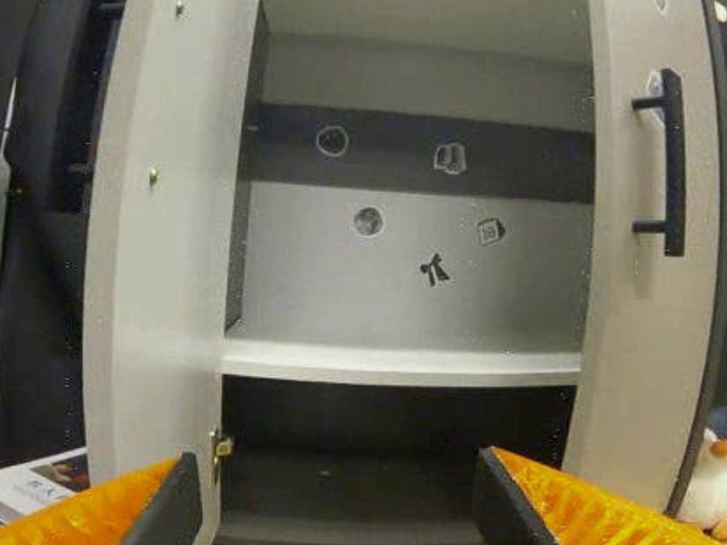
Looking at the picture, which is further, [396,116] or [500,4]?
[396,116]

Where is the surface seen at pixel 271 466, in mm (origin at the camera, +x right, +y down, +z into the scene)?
(-105, 263, 624)

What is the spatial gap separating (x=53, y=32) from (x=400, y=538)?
3.492 ft

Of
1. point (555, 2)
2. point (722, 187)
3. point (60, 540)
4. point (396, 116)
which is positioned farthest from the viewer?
point (396, 116)

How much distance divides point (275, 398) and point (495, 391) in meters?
0.29

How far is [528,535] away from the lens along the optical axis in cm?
10.8

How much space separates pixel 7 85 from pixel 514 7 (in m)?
0.84

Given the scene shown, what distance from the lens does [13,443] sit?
0.89m

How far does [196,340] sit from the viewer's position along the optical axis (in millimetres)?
358

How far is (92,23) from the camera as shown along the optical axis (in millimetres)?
865

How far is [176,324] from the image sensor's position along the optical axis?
0.998 ft

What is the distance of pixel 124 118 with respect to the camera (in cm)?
20.2

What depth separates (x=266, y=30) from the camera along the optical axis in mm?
618

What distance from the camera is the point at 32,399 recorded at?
0.88 meters

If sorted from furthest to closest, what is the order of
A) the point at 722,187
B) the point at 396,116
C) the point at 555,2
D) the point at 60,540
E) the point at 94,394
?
the point at 396,116 → the point at 555,2 → the point at 722,187 → the point at 94,394 → the point at 60,540

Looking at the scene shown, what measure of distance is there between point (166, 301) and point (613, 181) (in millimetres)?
268

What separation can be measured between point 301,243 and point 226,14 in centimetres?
40.9

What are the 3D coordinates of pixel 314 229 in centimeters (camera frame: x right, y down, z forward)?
(-6.3, -6.2, 71.3)

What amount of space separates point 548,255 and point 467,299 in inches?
5.22

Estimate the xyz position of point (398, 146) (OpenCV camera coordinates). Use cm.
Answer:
(4.6, -18.4, 70.9)

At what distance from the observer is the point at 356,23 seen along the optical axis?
639mm

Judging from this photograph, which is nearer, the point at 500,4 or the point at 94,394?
the point at 94,394
